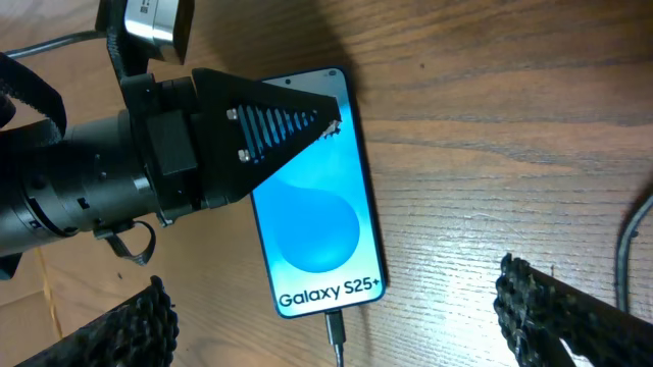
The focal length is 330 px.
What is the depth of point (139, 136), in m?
0.140
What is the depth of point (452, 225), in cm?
19.4
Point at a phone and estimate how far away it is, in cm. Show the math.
Location: (313, 202)
Edge pixels: (253, 203), (370, 182)
Apparent span = sqrt((370 - 253)^2 + (203 - 182)^2) = 119 px
Actual span ≈ 8.1 cm
Distance from the camera = focal length * actual span / apparent span = 330 * 8.1 / 119 = 22.5 cm
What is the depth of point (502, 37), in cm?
16.2
